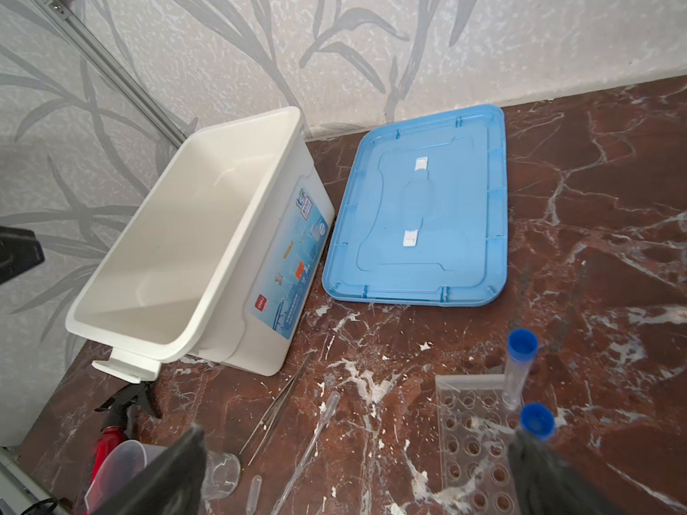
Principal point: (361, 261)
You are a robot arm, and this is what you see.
Q1. Give the position of the blue lid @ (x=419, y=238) in the camera frame (x right, y down, z forward), in millimeters.
A1. [94, -41, 431]

Q2. If the gripper's fingertips are the origin and the axes are the camera's (x right, y down, z forward), what are the plastic pipette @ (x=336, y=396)'s coordinates in millimeters?
A2. [-19, 93, 270]

